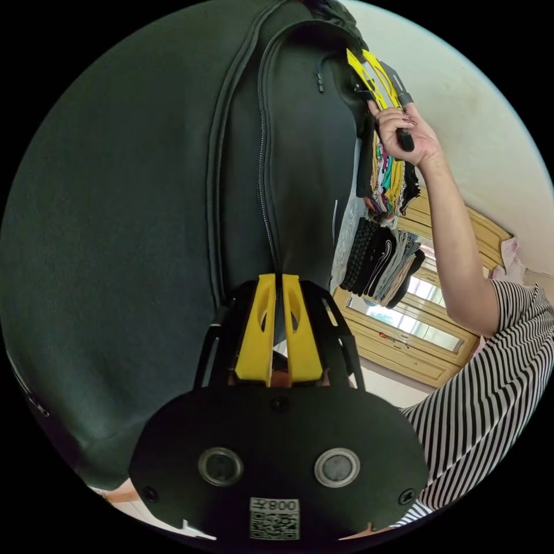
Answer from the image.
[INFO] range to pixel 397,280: 72 cm
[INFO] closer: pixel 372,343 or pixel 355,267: Pixel 355,267
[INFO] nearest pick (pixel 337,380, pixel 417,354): Pixel 337,380
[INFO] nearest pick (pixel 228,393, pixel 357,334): Pixel 228,393
